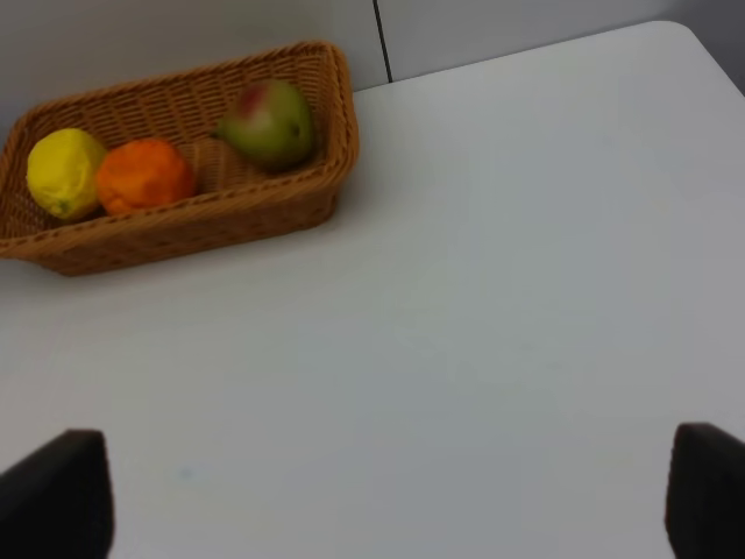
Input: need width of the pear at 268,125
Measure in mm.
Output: 69 millimeters
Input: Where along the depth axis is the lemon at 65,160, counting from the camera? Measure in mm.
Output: 559 millimeters
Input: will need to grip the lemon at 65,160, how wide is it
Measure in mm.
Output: 53 millimeters
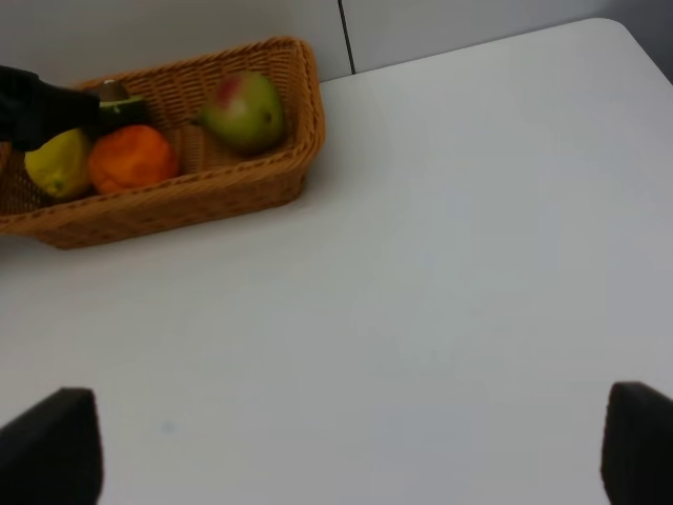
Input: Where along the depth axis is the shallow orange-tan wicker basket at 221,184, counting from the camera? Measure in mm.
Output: 494 millimeters
